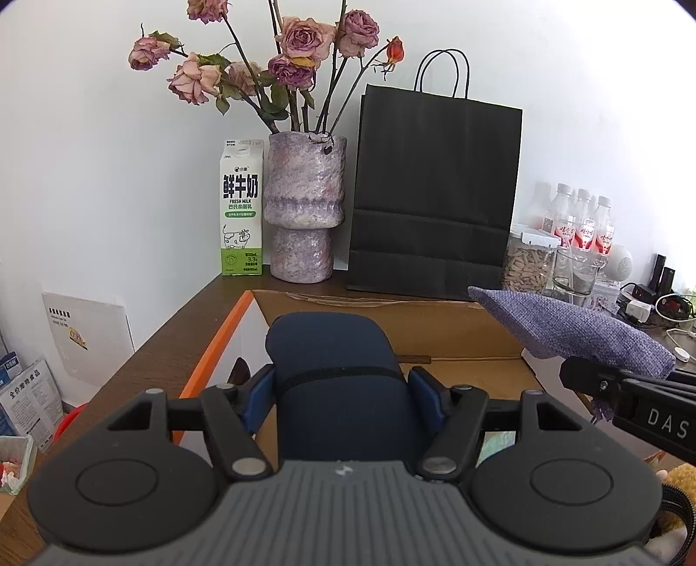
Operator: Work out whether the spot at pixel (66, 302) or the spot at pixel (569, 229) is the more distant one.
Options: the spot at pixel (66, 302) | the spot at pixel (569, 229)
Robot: the spot at pixel (66, 302)
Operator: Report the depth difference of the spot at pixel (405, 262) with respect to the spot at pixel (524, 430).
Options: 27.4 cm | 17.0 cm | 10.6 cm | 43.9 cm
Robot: 43.9 cm
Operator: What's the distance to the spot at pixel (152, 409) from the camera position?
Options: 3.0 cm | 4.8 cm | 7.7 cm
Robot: 7.7 cm
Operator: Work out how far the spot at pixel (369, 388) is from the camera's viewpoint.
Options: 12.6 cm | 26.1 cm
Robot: 12.6 cm
